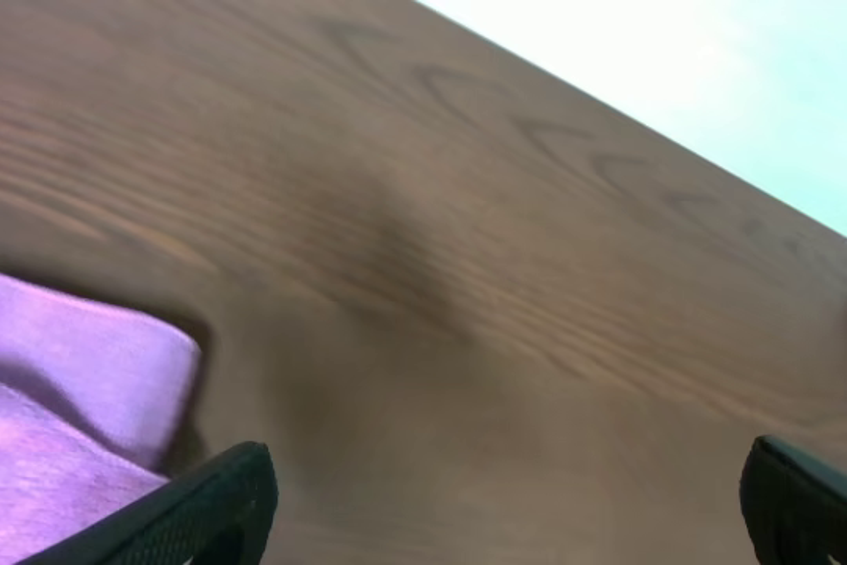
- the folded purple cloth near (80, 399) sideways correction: 0.177 metres left
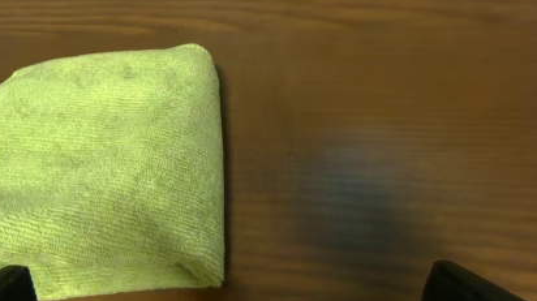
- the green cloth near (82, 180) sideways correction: 0.061 metres left
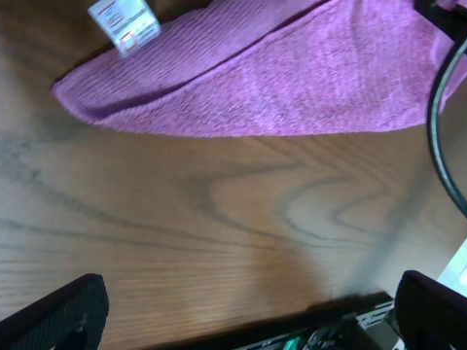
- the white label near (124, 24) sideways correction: 0.049 metres left
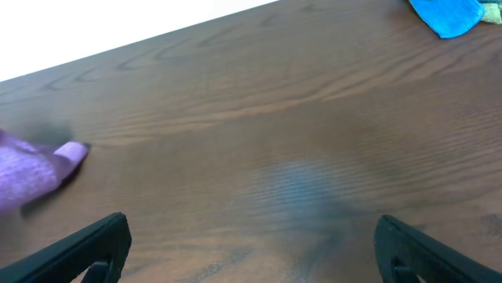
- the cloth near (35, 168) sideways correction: 0.271 metres left
